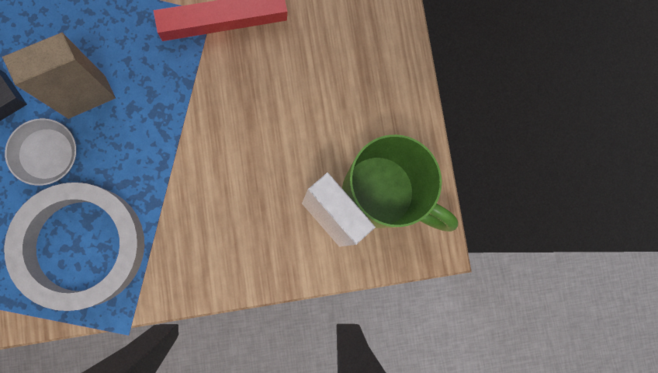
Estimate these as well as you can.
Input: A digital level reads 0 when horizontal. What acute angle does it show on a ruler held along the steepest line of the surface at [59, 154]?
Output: 0 deg
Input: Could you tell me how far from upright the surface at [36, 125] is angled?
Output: 33 deg
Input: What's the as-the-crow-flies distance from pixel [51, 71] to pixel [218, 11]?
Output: 155 mm
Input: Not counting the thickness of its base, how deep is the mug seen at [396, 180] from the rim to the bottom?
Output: 74 mm
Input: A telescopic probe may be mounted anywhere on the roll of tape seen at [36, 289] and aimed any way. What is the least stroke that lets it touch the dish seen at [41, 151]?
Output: 6 mm
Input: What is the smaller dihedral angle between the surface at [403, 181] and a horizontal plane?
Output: 0 deg
